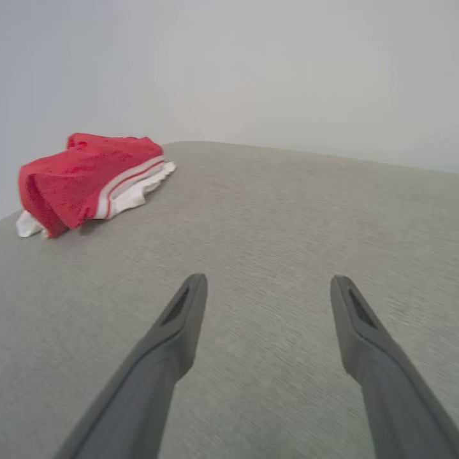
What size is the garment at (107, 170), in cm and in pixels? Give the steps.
True size ≈ 18.4 cm
Endpoints: (21, 199), (162, 152)
Apparent size = √((162 − 21)² + (199 − 152)²) = 149 px
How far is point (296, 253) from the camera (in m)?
0.26
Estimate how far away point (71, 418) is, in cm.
19.4
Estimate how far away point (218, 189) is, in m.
0.39
